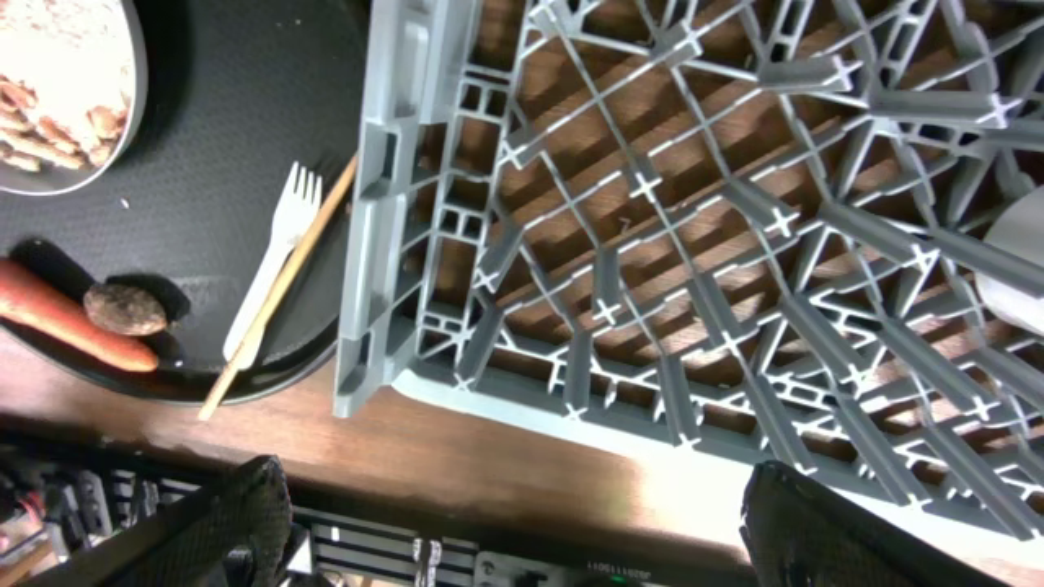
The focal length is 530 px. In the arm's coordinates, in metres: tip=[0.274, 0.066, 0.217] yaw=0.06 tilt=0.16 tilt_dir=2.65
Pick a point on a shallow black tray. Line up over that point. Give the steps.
Shallow black tray: at (255, 59)
Where the gripper would land: (572, 222)
Gap right in the image ~ -0.182 m
Gap up in the image ~ 0.088 m
Image right, in the arm's axes = (cos(yaw), sin(yaw)) = (cos(0.06), sin(0.06)) = (0.998, 0.060)
Image up, in the arm's axes = (-sin(yaw), cos(yaw)) = (-0.060, 0.998)
Move = gap right * image right + gap up * image up = -0.182 * (0.998, 0.060) + 0.088 * (-0.060, 0.998) = (-0.187, 0.077) m
Goal = tip + move = (0.274, 0.066) + (-0.187, 0.077) = (0.087, 0.143) m
Length of the move = sqrt((-0.187)**2 + 0.077**2) = 0.202 m
Lined up before the move (within 0.02 m)? 0.202 >= 0.02, so no
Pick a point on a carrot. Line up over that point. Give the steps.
Carrot: at (35, 304)
Where the gripper would land: (572, 222)
Gap right in the image ~ -0.359 m
Gap up in the image ~ -0.064 m
Image right, in the arm's axes = (cos(yaw), sin(yaw)) = (cos(0.06), sin(0.06)) = (0.998, 0.060)
Image up, in the arm's axes = (-sin(yaw), cos(yaw)) = (-0.060, 0.998)
Move = gap right * image right + gap up * image up = -0.359 * (0.998, 0.060) + (-0.064) * (-0.060, 0.998) = (-0.354, -0.085) m
Goal = tip + move = (0.274, 0.066) + (-0.354, -0.085) = (-0.080, -0.019) m
Length of the move = sqrt((-0.354)**2 + (-0.085)**2) = 0.364 m
Lined up before the move (within 0.02 m)? 0.364 >= 0.02, so no
